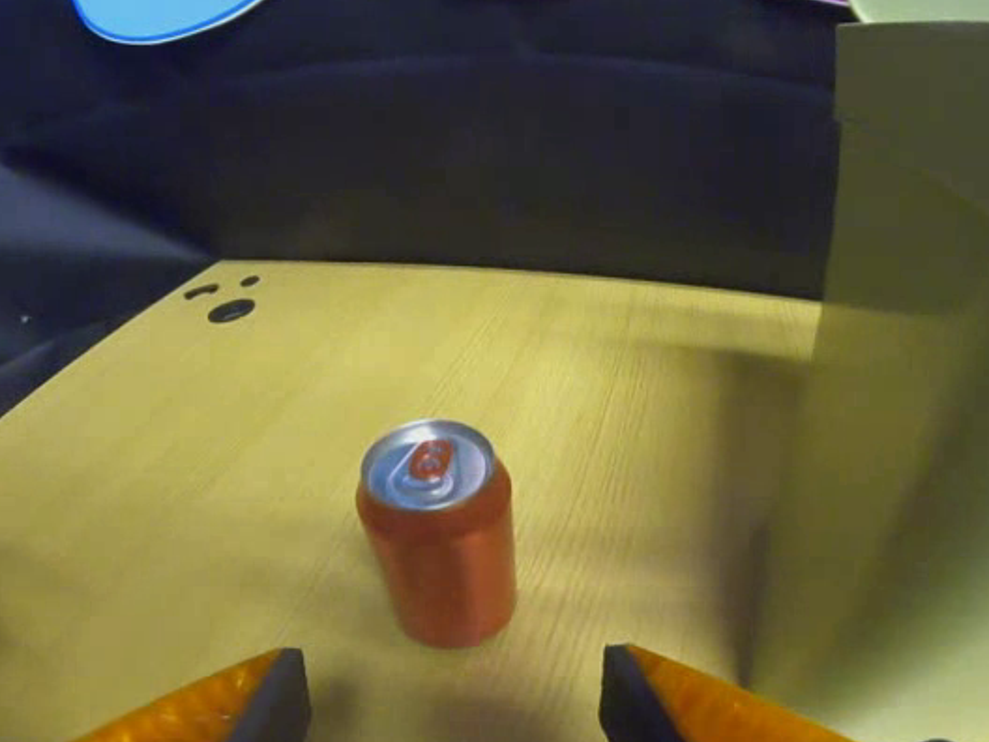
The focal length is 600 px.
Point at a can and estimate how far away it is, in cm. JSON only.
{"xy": [437, 534], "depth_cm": 22.7}
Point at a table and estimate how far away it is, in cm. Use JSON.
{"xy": [152, 467], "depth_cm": 42.5}
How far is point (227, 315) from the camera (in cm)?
62.0
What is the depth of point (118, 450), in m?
0.444
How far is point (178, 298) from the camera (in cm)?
67.9
